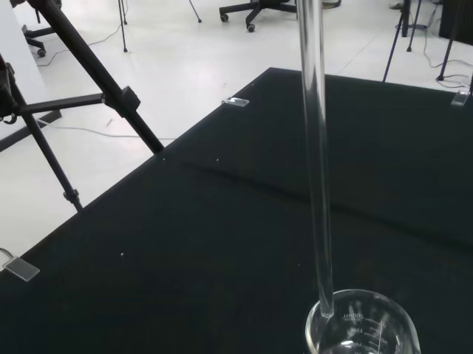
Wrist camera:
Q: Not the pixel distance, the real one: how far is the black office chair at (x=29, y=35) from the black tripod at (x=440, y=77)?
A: Just about 103.3 inches.
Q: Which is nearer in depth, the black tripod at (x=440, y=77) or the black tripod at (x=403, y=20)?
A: Should be the black tripod at (x=440, y=77).
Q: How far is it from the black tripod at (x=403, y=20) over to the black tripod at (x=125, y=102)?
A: That's roughly 98.2 inches.
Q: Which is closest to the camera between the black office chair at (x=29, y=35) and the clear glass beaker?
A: Going with the clear glass beaker.
